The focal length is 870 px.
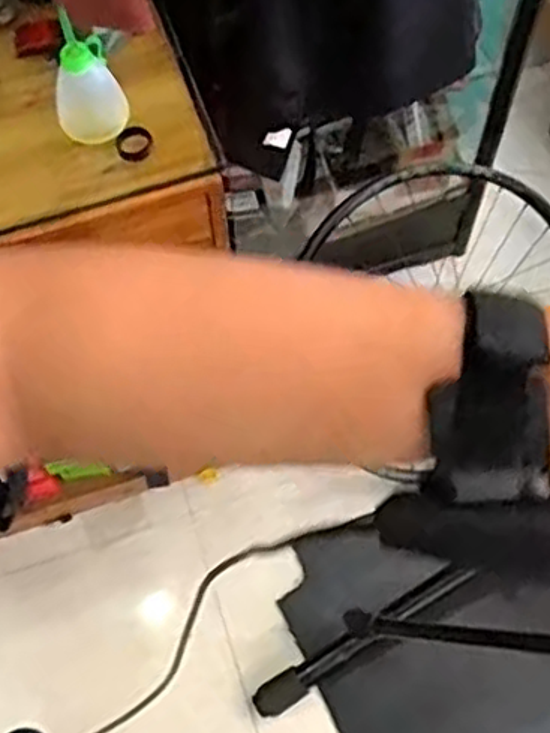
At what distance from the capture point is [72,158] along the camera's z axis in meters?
0.877

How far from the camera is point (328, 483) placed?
160.7 centimetres

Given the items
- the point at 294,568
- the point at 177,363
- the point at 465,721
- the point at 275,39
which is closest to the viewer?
the point at 177,363

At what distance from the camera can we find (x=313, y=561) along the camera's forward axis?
4.712 ft

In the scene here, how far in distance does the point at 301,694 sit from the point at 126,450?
1.202 m

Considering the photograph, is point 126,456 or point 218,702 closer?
point 126,456

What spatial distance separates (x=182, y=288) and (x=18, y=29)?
32.16 inches

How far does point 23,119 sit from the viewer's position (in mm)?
875

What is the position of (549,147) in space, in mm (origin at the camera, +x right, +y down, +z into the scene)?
(604, -485, 1932)

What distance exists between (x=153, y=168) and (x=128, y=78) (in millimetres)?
137

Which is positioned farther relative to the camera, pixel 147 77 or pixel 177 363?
pixel 147 77

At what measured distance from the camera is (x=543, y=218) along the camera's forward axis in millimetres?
1512

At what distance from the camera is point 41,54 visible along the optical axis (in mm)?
925

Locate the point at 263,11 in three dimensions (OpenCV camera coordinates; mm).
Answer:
(-15, -438, 1054)

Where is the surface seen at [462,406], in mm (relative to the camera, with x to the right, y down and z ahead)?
(58, 12, 275)

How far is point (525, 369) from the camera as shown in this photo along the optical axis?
0.867ft

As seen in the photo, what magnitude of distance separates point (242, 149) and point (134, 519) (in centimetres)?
71.1

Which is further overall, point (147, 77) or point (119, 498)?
point (119, 498)

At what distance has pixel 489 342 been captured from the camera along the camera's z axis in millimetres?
262

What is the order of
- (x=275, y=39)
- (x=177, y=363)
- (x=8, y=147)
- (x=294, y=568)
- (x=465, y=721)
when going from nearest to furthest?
(x=177, y=363) < (x=8, y=147) < (x=275, y=39) < (x=465, y=721) < (x=294, y=568)

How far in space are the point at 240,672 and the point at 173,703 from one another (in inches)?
4.56

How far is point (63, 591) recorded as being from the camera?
1507 millimetres

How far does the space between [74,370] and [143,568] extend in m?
1.332
